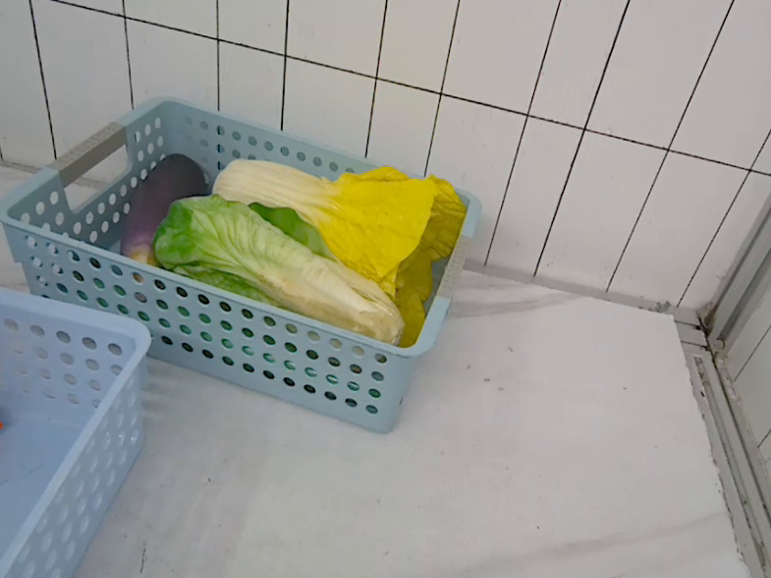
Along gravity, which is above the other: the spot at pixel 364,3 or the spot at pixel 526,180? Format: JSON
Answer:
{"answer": "spot at pixel 364,3"}
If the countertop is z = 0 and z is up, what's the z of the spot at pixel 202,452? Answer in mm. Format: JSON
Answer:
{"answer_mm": 0}
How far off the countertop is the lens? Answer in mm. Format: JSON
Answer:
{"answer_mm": 354}
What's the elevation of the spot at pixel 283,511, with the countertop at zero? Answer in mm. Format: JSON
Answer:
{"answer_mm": 0}
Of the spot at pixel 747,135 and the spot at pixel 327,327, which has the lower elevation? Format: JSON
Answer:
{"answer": "spot at pixel 327,327"}
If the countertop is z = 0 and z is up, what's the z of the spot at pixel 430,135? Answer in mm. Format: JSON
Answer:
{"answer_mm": 97}
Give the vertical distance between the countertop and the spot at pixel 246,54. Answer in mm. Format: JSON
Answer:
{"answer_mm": 124}
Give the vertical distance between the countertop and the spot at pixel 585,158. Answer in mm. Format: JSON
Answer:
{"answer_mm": 112}
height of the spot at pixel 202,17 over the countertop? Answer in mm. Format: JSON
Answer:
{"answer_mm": 143}
